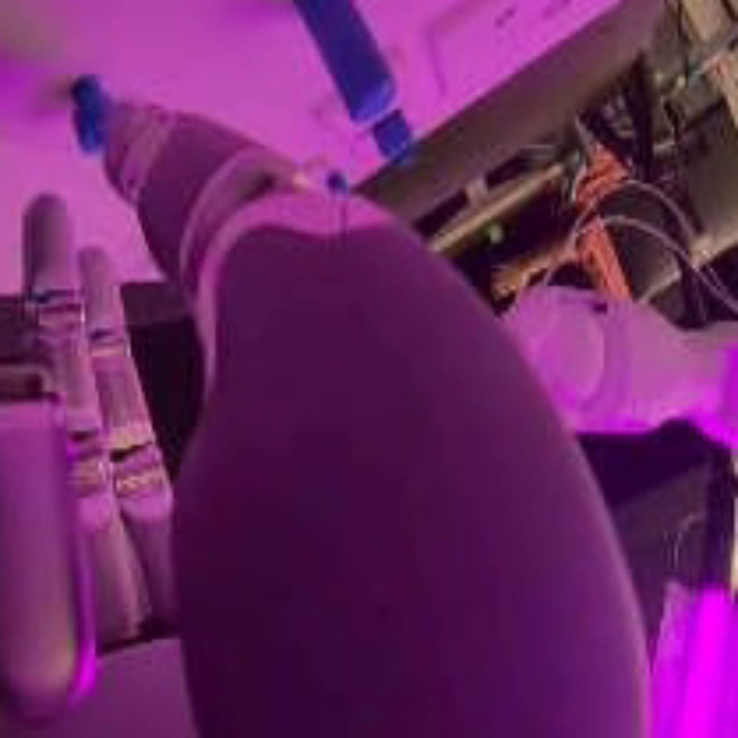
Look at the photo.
- Can you estimate how far the point at 414,54 is from the point at 340,118?
a: 2.8 cm b: 4.9 cm
- b
- Please report the distance between the lens and the point at 474,224.
a: 176.6 cm b: 594.9 cm c: 324.1 cm
- a
- Find the depth of the point at 8,111.
a: 36.3 cm b: 15.3 cm c: 9.9 cm d: 23.6 cm
- c
- Which is farther out, the point at 47,22 or the point at 439,79?
a: the point at 439,79 b: the point at 47,22
- a
- Compared with the point at 132,277, is the point at 414,54 farther from the camera?
a: Yes b: No
- b
- If you stretched a string from the point at 132,277 straight to the point at 439,79, how long would it be?
a: 34.5 cm b: 9.0 cm c: 14.1 cm d: 22.1 cm
- d
- Work out how far the point at 340,118 is from the camera's viewpoint.
a: 11.7 cm b: 24.8 cm c: 8.0 cm d: 17.0 cm
- b
